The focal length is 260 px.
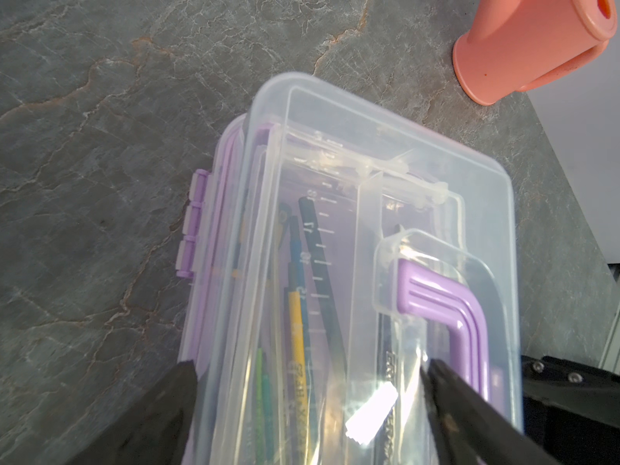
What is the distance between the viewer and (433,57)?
32.8cm

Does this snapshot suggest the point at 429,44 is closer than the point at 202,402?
No

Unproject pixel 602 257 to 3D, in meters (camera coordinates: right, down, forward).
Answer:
(0.499, 0.040, 0.457)

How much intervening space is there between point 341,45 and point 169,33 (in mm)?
162

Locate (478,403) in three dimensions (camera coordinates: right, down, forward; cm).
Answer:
(4.7, 4.4, 7.4)

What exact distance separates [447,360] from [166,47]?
267 millimetres

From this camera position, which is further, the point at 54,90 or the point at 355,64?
the point at 355,64

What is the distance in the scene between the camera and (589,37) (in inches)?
10.20

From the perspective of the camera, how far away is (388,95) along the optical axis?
28.7 centimetres

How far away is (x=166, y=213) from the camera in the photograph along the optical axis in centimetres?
18.1

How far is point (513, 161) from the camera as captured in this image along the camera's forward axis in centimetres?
37.7

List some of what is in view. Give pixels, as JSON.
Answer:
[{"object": "lid", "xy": [391, 132]}]

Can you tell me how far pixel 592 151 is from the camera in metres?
0.416

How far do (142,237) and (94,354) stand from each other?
71 mm

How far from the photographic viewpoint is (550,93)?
0.407m

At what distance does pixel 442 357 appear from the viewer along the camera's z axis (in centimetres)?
13.5

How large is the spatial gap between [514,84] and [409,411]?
373 mm

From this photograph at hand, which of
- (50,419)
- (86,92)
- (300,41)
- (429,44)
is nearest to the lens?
(50,419)
